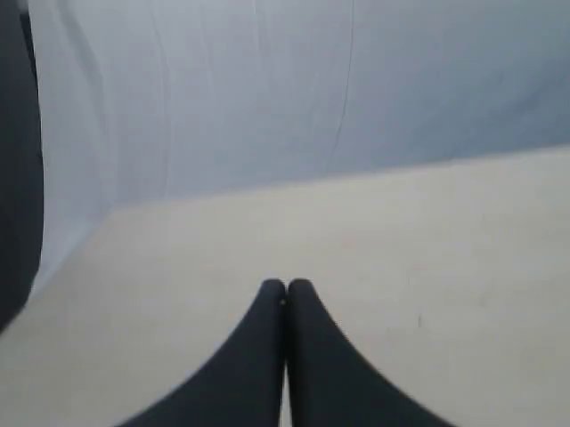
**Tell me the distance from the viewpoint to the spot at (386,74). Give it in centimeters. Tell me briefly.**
76.8 centimeters.

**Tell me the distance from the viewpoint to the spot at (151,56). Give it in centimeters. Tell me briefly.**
74.9 centimeters.

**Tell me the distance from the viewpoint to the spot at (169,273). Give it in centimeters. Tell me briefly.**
55.1 centimeters.

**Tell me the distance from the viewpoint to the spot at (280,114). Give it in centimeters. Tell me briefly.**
81.0 centimeters.

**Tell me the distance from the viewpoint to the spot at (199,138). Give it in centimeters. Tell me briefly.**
82.5 centimeters.

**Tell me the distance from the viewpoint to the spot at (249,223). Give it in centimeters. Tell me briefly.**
63.0 centimeters.

